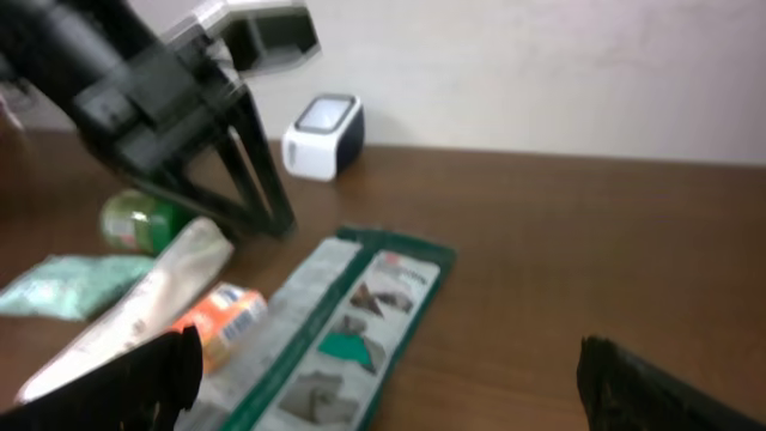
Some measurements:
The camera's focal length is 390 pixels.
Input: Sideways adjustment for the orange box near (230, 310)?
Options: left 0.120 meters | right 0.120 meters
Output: left 0.120 meters
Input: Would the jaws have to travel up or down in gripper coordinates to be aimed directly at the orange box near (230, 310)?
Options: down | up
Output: down
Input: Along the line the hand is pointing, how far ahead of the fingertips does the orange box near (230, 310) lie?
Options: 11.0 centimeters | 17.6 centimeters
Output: 17.6 centimeters
